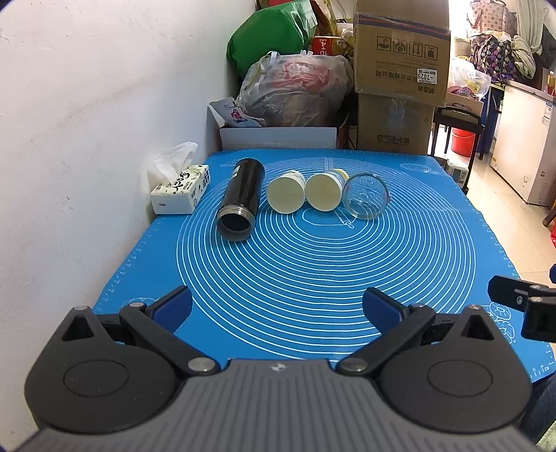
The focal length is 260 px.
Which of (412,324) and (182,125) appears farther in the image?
(182,125)

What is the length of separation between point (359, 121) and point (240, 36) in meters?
0.53

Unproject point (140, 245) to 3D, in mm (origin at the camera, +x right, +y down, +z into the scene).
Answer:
(-256, 35, 426)

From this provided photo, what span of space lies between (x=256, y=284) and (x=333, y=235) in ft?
0.50

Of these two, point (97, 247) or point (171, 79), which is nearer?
point (97, 247)

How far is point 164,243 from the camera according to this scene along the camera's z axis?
429 millimetres

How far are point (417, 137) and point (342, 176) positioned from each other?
44.0cm

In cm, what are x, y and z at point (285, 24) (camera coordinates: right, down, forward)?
(1.8, -66.1, 66.3)

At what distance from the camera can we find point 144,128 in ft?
1.48

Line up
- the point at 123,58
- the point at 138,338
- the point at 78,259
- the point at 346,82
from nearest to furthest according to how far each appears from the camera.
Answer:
the point at 138,338 → the point at 78,259 → the point at 123,58 → the point at 346,82

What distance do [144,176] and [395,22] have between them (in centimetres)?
70.2

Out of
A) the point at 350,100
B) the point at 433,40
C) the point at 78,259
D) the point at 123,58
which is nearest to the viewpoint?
the point at 78,259

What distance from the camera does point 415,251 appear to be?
1.234ft

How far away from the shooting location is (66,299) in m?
0.28

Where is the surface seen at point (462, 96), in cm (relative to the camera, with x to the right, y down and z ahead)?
(60.7, -43.4, 62.9)

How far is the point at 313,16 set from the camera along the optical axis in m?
0.82

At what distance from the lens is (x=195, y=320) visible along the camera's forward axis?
302 mm

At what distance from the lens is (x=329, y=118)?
761mm

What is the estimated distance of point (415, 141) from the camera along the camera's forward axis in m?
0.72

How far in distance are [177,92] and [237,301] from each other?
52.1 cm

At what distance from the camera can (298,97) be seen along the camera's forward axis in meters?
0.72

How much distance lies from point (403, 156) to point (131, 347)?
785mm

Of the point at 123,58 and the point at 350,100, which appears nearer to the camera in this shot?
the point at 123,58
